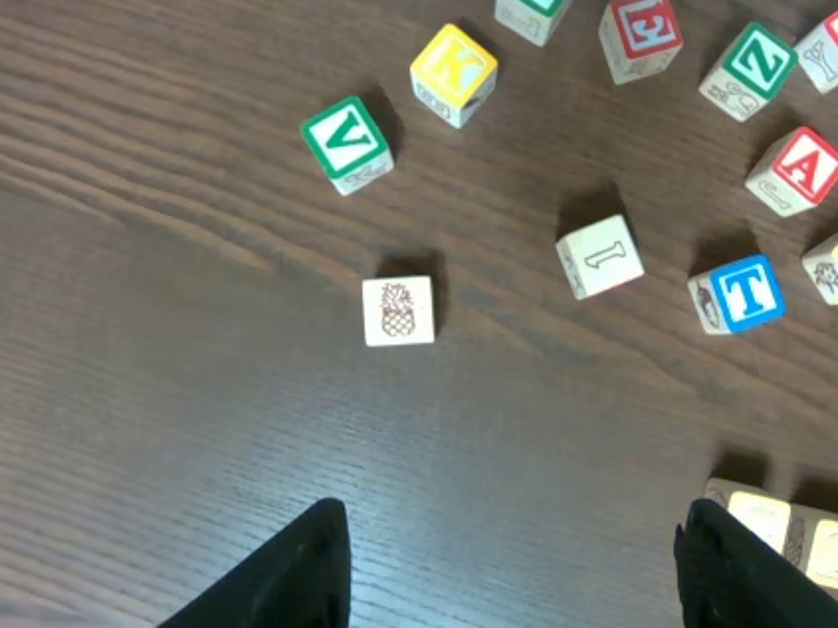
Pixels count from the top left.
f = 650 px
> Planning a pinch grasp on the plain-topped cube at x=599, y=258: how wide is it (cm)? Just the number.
3.4
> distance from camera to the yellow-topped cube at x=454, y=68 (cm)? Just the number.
29.6
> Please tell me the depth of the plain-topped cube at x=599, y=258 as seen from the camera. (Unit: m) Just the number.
0.297
